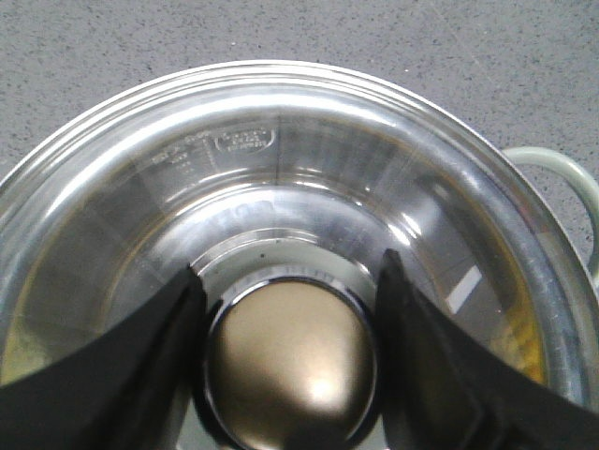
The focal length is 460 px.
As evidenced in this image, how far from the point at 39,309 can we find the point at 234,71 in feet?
0.38

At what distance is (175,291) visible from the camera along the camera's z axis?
101 millimetres

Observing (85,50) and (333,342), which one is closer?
(333,342)

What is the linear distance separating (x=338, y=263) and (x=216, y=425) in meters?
0.07

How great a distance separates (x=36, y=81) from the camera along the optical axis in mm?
339

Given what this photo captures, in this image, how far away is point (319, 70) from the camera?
0.19 metres

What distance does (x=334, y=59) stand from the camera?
0.36 metres

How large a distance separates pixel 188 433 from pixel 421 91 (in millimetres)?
305

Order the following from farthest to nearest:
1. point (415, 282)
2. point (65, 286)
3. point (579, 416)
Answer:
point (415, 282)
point (65, 286)
point (579, 416)

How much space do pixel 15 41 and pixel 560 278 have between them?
1.274 feet

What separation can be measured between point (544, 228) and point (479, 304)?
0.04 metres

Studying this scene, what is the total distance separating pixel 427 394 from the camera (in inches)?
3.42

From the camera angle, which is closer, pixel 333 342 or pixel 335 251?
pixel 333 342

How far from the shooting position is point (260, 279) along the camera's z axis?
0.11 m

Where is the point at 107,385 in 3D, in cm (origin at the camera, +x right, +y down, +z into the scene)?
(-2.9, 2.7, 6.9)

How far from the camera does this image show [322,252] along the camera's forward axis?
0.16m

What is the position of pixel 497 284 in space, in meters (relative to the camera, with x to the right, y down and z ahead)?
(0.079, 0.032, 0.184)

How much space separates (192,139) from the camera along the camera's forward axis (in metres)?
0.18

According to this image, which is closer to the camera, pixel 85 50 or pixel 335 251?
pixel 335 251

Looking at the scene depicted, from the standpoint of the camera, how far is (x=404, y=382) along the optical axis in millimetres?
97

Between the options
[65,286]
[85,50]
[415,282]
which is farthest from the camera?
[85,50]

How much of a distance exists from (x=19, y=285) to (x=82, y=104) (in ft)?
0.68

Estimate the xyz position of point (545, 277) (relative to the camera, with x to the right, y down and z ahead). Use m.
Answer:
(0.092, 0.028, 0.175)
